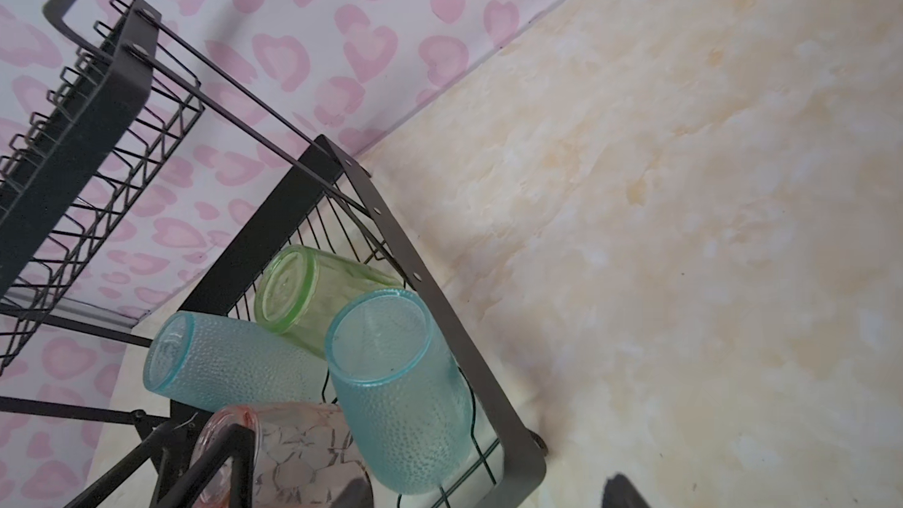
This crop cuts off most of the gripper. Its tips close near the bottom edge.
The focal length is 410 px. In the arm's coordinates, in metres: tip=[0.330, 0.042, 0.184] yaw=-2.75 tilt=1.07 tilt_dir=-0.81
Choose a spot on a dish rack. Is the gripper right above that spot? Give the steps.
Dish rack: pixel (131, 101)
Where the gripper would land: (662, 506)
Gap right in the image ~ -0.172 m
Gap up in the image ~ 0.165 m
Image right, in the arm's axes = (cos(yaw), sin(yaw)) = (cos(-2.75), sin(-2.75)) = (-0.924, -0.382)
Image up, in the arm's axes = (-sin(yaw), cos(yaw)) = (0.382, -0.924)
Move = gap right * image right + gap up * image up = -0.172 * (-0.924, -0.382) + 0.165 * (0.382, -0.924) = (0.222, -0.087) m
Target = tip + move = (0.330, 0.042) + (0.222, -0.087) = (0.552, -0.045) m
Distance to move = sqrt(0.222**2 + (-0.087)**2) = 0.238 m
Lined up (within 0.02 m)? 0.238 >= 0.02, so no
